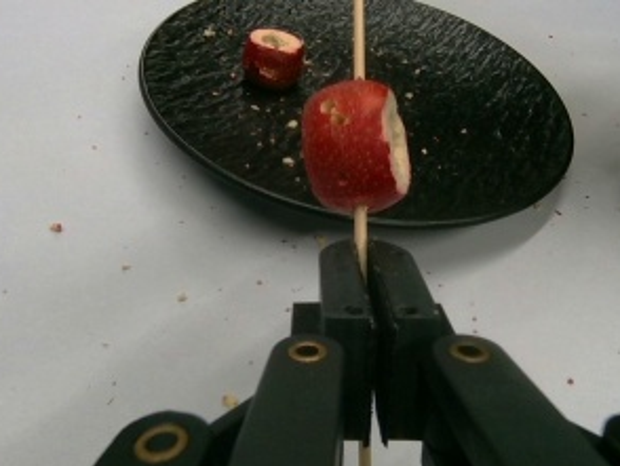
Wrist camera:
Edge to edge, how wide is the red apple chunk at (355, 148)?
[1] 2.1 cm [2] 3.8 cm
[1]
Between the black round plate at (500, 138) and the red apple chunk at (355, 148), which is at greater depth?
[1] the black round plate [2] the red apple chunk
[1]
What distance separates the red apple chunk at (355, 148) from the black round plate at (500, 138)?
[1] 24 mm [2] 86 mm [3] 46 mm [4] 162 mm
[4]
